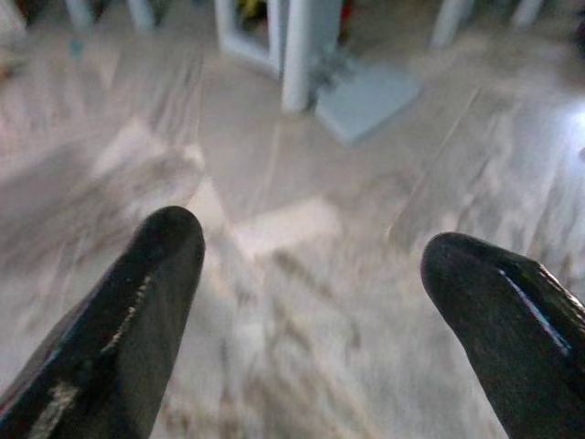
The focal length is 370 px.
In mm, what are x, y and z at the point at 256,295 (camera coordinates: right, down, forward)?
(-87, 160, 826)

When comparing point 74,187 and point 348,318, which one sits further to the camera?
point 74,187

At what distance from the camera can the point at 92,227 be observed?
0.905 m

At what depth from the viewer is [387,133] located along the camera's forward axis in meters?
1.079

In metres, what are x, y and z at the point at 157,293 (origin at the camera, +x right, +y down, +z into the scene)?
(-0.026, 0.013, 0.070)

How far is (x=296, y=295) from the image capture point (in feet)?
2.722

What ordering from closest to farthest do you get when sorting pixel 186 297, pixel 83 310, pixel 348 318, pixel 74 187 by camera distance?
pixel 83 310 < pixel 186 297 < pixel 348 318 < pixel 74 187

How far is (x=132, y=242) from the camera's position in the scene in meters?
0.081

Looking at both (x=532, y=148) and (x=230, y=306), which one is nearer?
(x=230, y=306)

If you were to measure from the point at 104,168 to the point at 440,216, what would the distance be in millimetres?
890

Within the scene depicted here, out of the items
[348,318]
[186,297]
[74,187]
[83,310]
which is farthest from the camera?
[74,187]

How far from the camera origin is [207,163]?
1.009 metres

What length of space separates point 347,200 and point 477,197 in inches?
13.76

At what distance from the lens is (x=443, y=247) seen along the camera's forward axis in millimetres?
96

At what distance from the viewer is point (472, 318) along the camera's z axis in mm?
82

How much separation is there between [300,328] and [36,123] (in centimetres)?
95.8

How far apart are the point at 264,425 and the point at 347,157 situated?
0.681m

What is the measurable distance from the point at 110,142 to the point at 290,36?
57.4cm

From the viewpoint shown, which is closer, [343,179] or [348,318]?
[348,318]

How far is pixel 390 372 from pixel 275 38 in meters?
0.917

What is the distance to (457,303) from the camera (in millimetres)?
88

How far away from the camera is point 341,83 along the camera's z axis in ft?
3.766

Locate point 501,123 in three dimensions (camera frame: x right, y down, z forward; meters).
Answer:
(0.628, -0.308, 1.127)
